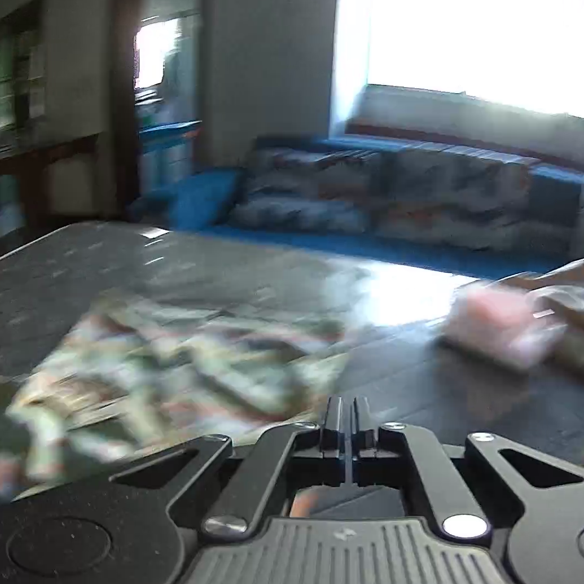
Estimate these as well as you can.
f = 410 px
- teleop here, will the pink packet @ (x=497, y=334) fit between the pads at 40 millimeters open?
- No
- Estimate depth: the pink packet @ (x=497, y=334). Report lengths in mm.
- 404 millimeters, roughly.
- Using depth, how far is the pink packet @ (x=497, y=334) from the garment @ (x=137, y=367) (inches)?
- It's about 14.7 inches.
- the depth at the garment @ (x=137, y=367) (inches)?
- Maybe 14.6 inches.
